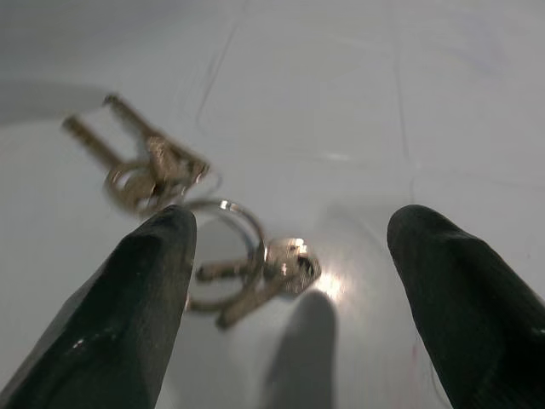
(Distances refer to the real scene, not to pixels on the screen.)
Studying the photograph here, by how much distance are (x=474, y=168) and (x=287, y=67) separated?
122mm

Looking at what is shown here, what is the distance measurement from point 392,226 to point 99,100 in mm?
135

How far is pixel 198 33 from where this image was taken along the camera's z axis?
8.01 inches

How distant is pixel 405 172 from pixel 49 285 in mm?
160

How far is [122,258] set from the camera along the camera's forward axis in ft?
0.222

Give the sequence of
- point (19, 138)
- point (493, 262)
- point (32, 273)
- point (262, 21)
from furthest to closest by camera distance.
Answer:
point (262, 21) > point (19, 138) > point (32, 273) > point (493, 262)

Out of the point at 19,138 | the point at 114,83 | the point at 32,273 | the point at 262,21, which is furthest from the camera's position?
the point at 262,21

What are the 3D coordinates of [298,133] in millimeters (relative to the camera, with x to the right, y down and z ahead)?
(13, -33, 176)

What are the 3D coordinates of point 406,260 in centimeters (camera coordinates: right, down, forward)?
(3.6, 1.6, 9.3)

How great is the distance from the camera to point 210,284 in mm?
119

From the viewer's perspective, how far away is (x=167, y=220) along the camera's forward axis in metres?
0.087

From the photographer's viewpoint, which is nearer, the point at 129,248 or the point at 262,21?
the point at 129,248

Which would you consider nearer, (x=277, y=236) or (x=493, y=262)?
(x=493, y=262)

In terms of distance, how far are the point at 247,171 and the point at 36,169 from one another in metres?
0.081

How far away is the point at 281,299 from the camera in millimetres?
122

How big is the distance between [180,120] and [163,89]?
0.022 meters

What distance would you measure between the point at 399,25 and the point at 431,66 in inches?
2.05

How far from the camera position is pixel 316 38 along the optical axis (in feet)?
0.768

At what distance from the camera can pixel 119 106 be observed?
15.6 cm

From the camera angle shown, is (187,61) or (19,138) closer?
(19,138)

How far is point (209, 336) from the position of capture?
0.109 meters

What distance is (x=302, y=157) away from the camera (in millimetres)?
166

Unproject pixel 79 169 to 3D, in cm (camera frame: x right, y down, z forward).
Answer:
(-7.4, -1.2, 13.3)
